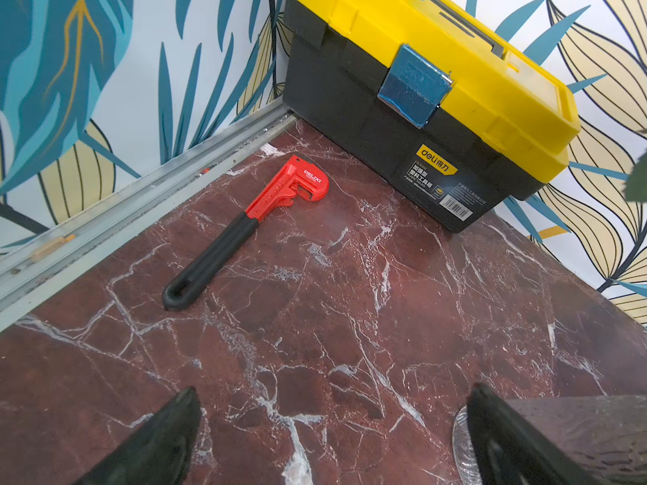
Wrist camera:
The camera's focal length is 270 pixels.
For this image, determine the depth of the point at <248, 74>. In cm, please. 39.4 centimeters
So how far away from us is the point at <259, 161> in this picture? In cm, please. 34.5 centimeters
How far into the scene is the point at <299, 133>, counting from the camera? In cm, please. 39.8 centimeters
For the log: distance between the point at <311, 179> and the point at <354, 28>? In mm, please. 158 millimeters
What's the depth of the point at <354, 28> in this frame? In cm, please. 29.3 centimeters
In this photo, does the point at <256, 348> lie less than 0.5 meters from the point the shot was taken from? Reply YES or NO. YES
